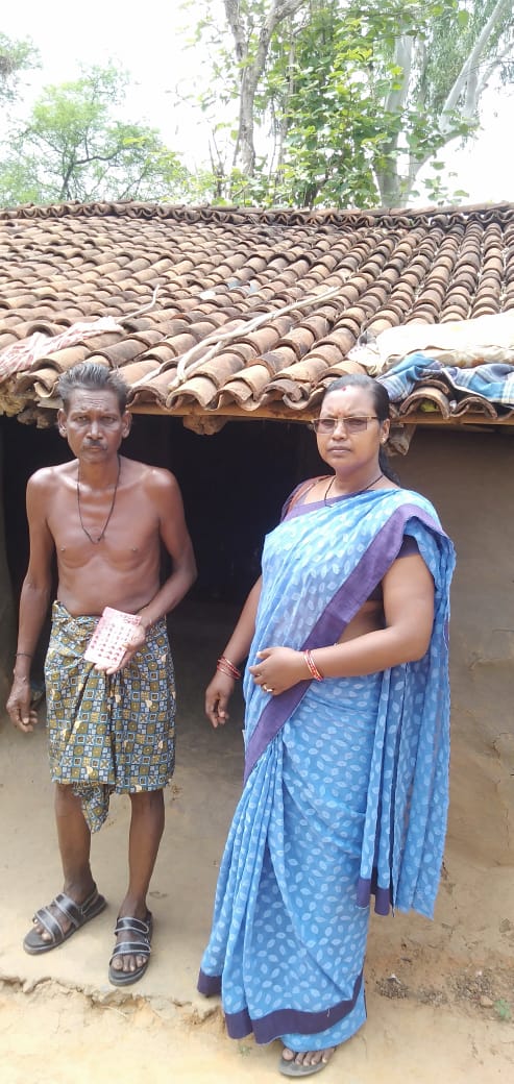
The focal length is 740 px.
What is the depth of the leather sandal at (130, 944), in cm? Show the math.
Edges: (134, 917), (124, 987)
Physical size ≈ 25.0 cm
Size in pixels = √((134 - 124)² + (987 - 917)²) = 71 px
Distance = focal length × physical size / size in pixels = 740 × 25.0 / 71 = 260.6 cm
